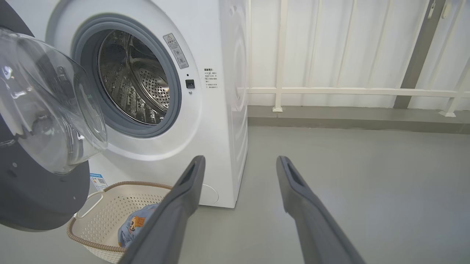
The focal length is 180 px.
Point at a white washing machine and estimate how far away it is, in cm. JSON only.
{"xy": [157, 48], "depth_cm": 43.3}
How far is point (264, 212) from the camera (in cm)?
64.1
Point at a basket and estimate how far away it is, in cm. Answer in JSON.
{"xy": [93, 226], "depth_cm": 54.7}
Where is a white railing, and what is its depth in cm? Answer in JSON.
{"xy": [333, 91], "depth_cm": 119.3}
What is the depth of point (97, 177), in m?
0.687
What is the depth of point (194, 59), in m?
0.417
